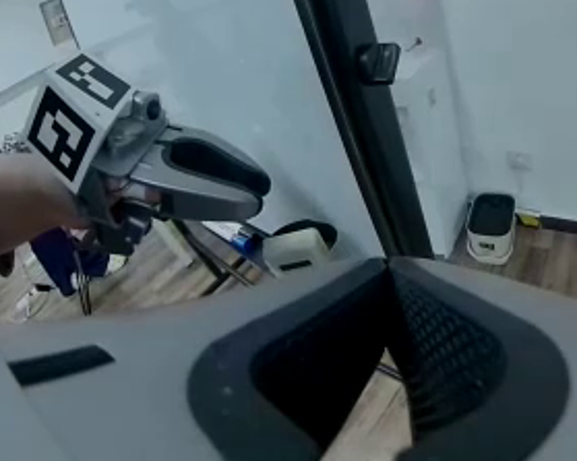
Input: Checking: how far is the point at [340, 25] from the point at [263, 135]?
[A] 17.5 centimeters [B] 27.2 centimeters
Output: [A] 17.5 centimeters
Input: Checking: how far is the point at [445, 255] from the point at [542, 135]?
[A] 89.6 centimeters [B] 178.4 centimeters [C] 63.5 centimeters [D] 126.4 centimeters
Output: [C] 63.5 centimeters
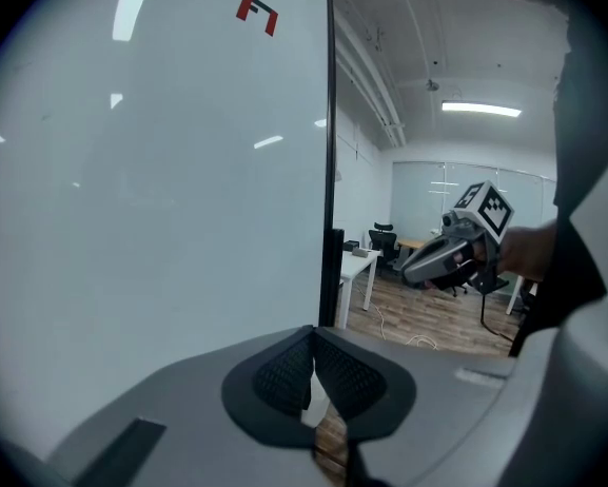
Input: Checking: how far is the point at [318, 268] from the point at [356, 249]?
[A] 149.2 centimeters [B] 82.7 centimeters [C] 485.3 centimeters [D] 269.1 centimeters
Output: [A] 149.2 centimeters
Input: Checking: how far is the point at [373, 117] from the point at [198, 156]?
[A] 1235.7 centimeters [B] 670.1 centimeters [C] 363.4 centimeters
Output: [C] 363.4 centimeters
